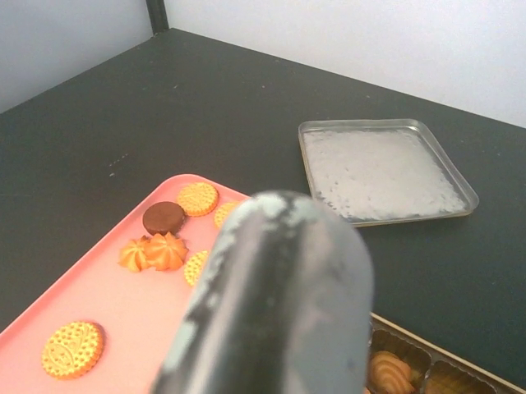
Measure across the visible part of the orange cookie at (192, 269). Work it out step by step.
Physical size ≈ 3.3 cm
Endpoints: (187, 281), (201, 251)
Size in pixels = sqrt((201 - 187)^2 + (281 - 251)^2) = 33 px
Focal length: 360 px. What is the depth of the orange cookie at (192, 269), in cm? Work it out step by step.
Depth = focal length * physical size / size in pixels = 360 * 3.3 / 33 = 36.0 cm
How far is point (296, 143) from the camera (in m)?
0.502
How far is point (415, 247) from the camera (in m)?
0.374
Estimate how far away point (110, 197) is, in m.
0.437
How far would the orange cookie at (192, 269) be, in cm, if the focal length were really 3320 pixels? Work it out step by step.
Depth = focal length * physical size / size in pixels = 3320 * 3.3 / 33 = 332.0 cm
